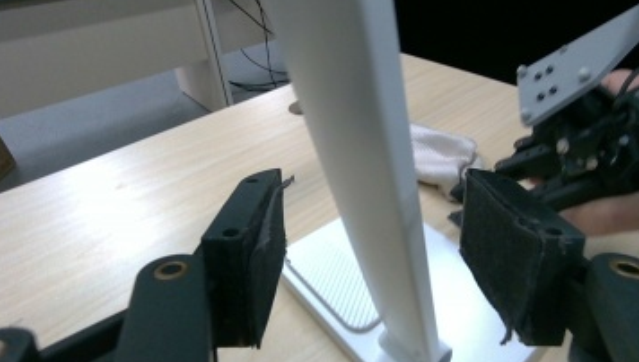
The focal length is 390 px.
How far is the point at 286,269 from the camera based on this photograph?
0.294 meters

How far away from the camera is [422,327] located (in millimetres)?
170

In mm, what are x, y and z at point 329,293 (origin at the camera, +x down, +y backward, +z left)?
(78, -272, -7)

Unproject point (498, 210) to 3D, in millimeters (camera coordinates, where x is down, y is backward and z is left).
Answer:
(6, -82, -39)

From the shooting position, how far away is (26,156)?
1834mm

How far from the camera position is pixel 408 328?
185 millimetres

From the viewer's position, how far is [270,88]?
2155mm

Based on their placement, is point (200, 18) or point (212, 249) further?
point (200, 18)

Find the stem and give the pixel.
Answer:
(372, 178)

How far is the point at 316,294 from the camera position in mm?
273

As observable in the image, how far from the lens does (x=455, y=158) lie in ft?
1.259

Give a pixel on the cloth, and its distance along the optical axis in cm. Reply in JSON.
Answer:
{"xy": [438, 153], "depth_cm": 39.3}

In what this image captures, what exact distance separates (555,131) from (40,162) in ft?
6.856

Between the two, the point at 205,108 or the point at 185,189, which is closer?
the point at 185,189

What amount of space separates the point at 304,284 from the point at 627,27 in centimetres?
24.6

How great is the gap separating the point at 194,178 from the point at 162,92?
2.090 meters

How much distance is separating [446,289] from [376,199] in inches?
6.76

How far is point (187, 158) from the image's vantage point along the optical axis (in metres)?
0.469

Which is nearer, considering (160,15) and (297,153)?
(297,153)
